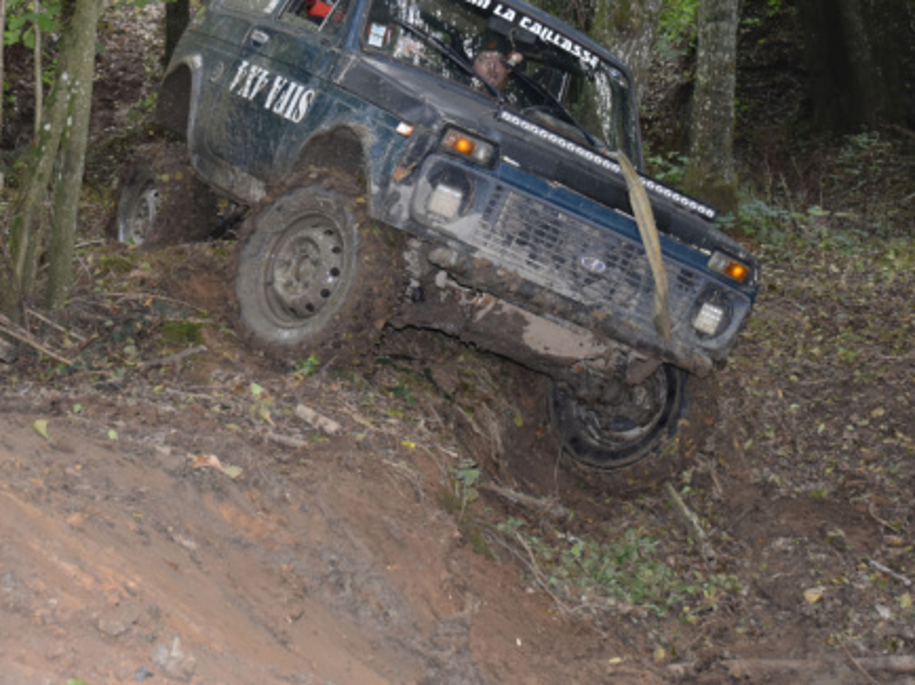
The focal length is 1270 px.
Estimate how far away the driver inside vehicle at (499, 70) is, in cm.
664.8
